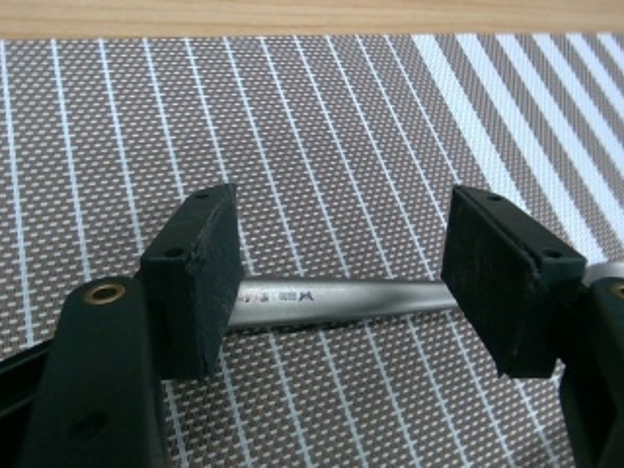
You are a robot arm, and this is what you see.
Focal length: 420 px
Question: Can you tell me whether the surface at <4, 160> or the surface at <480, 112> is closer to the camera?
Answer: The surface at <4, 160>.

